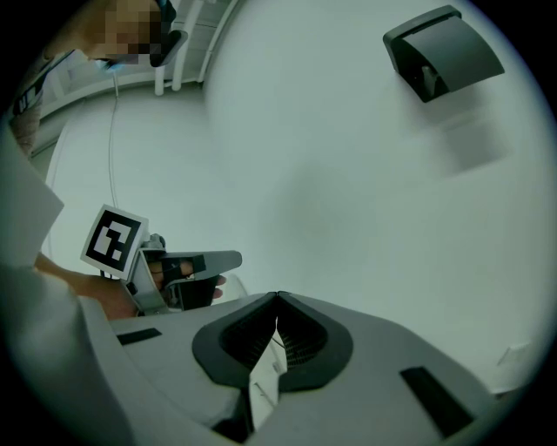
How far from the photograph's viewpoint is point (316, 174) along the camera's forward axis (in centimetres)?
35.7

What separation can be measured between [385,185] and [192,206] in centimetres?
101.0

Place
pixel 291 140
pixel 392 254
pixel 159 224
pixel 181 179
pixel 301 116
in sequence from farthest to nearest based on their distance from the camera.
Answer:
pixel 181 179, pixel 159 224, pixel 291 140, pixel 301 116, pixel 392 254

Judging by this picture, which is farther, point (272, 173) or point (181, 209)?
point (181, 209)

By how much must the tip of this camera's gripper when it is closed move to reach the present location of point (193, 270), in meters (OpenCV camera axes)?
(-0.092, 0.002, 0.028)

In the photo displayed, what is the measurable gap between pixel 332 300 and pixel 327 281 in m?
0.082

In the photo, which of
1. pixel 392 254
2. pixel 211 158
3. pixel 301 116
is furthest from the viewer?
pixel 211 158

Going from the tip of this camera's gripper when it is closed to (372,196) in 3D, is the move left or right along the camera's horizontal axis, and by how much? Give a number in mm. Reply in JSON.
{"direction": "right", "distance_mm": 221}

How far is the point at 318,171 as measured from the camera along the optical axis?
0.347 metres

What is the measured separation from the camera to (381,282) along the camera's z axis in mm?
279

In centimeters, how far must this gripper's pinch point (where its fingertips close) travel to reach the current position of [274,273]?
65.0

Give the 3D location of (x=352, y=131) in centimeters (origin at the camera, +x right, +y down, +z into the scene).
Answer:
(17.1, -21.5, 24.4)

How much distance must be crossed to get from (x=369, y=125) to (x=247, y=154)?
54.4 centimetres

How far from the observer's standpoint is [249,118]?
0.515 m

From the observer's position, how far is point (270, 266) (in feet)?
2.412

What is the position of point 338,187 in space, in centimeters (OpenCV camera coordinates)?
(15.6, -9.3, 31.9)

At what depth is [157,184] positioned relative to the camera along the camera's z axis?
0.700 meters

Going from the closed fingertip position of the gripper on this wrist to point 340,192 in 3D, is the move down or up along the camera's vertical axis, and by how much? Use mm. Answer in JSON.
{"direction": "up", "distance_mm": 135}

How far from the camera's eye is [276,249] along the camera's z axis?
2.081 feet

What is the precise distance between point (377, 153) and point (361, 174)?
0.058 metres

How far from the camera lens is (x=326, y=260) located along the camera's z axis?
411 mm

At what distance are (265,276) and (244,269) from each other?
0.578 ft

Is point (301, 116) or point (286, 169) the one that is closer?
point (301, 116)

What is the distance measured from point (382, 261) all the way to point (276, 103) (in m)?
0.599

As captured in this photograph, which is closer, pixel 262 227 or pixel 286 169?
pixel 286 169

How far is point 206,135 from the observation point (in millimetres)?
977

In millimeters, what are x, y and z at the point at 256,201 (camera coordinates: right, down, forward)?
(-111, -111, 656)
